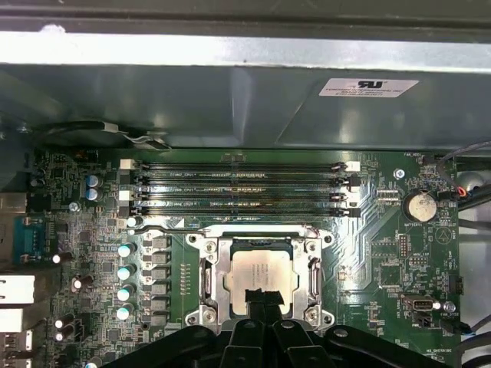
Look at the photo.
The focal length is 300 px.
Query: Looking from the camera, where would a wedge on the cpu stop it from drifting sideways into the round coin battery at (420, 205), right or left?
Result: right
Query: Would a coin placed midway between the round coin battery at (420, 205) and the cpu be on the right of the cpu in the photo?
Result: yes
Query: With pixel rows counted downward from the top edge, which has the smaller row number, the round coin battery at (420, 205) or the socket?
Result: the round coin battery
Query: A curtain is lowered over the photo from its top edge. Which of the round coin battery at (420, 205) or the cpu gets covered first?
Result: the round coin battery
Query: If this photo were placed immediately to the left of another photo, would the green motherboard at (383, 268) be closer to the join than to this photo's outer edge?
Result: yes
